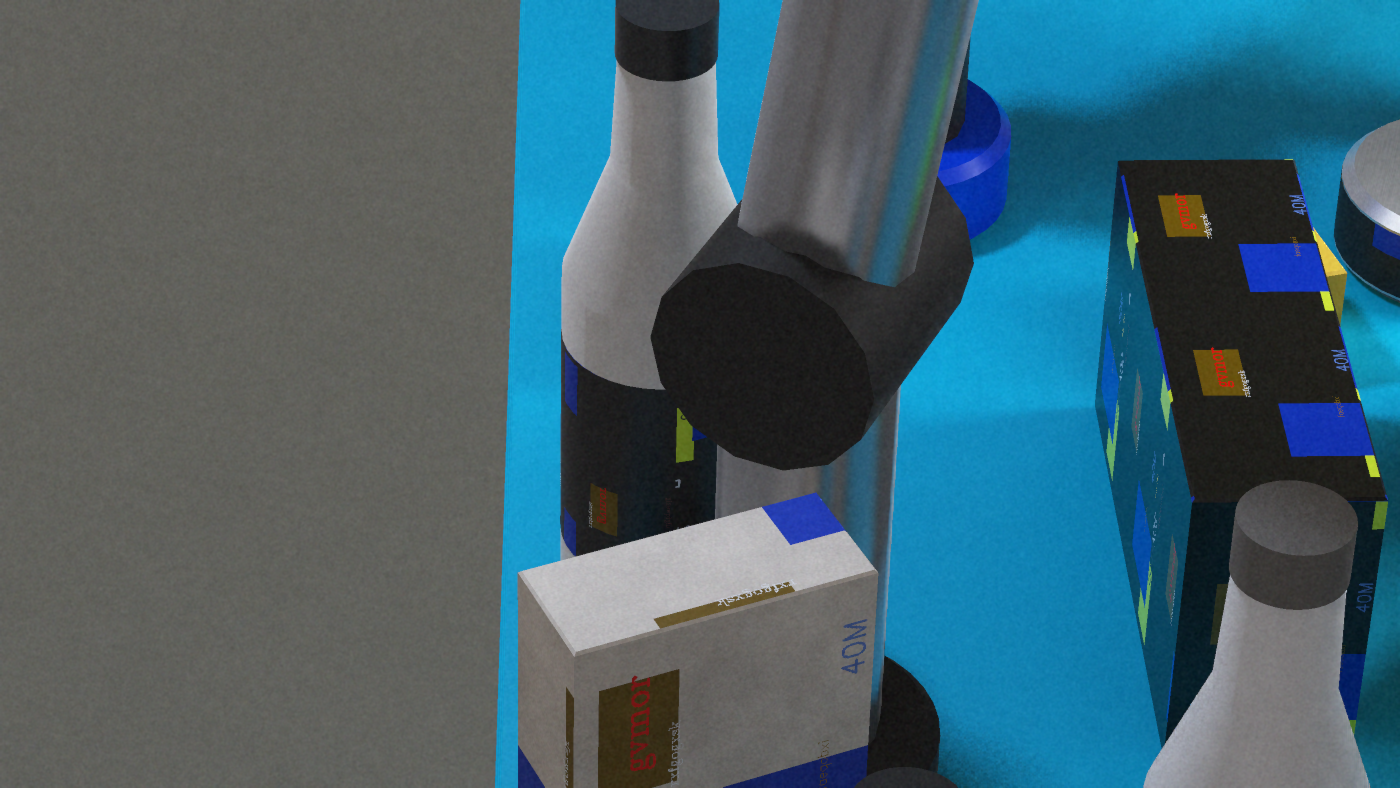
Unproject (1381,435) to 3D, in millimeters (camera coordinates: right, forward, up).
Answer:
(231, 1500, -14)

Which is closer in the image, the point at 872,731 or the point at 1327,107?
the point at 872,731

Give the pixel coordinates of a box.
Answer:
(1237, 394)

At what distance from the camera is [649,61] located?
1268mm

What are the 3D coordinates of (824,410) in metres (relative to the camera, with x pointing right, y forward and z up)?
(0.034, 1.205, -0.004)

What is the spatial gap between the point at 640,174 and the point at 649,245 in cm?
2.2

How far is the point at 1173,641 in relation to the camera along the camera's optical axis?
1.341 m

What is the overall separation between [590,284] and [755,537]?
16.5 centimetres

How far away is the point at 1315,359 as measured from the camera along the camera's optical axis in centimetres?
136.2

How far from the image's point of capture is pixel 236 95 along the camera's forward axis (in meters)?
3.313

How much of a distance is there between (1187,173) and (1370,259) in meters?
0.141

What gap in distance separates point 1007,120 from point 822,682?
1.513ft

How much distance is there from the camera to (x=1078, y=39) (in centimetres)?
169.9

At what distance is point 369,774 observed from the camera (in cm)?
270.5

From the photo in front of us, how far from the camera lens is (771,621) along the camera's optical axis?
1.153m

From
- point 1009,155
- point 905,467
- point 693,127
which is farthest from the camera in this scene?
point 1009,155

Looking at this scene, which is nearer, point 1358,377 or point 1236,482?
point 1236,482

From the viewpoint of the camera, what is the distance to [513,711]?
4.512ft
